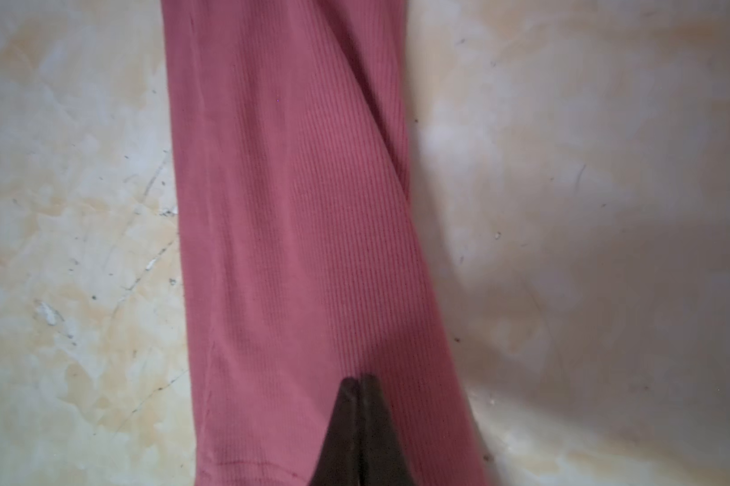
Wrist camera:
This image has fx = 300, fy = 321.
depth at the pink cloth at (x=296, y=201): 11.2 cm.
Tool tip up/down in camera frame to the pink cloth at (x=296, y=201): Up.
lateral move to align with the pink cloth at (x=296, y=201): Left: 2.2 cm.
